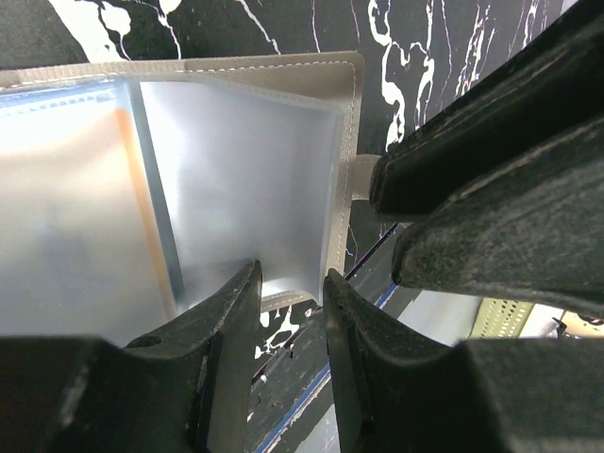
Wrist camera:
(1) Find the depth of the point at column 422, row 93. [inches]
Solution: 9.8 in.
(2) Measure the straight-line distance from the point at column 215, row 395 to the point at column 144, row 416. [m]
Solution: 0.025 m.
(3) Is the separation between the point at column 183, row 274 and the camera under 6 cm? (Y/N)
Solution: N.
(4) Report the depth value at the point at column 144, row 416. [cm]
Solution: 4.7 cm.
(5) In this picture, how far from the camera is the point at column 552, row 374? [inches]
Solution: 1.3 in.
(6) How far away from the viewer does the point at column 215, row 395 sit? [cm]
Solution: 7.1 cm.
